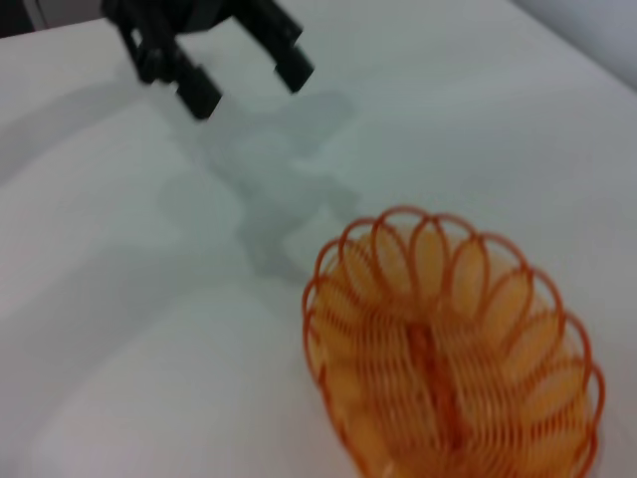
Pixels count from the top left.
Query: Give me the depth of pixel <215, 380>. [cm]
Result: 34.9
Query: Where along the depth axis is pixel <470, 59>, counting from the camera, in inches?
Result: 23.8
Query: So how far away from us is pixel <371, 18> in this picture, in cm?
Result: 66.5
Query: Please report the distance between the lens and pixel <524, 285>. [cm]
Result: 33.4
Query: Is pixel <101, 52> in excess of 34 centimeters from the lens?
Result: Yes.
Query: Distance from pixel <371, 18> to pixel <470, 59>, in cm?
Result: 12.8
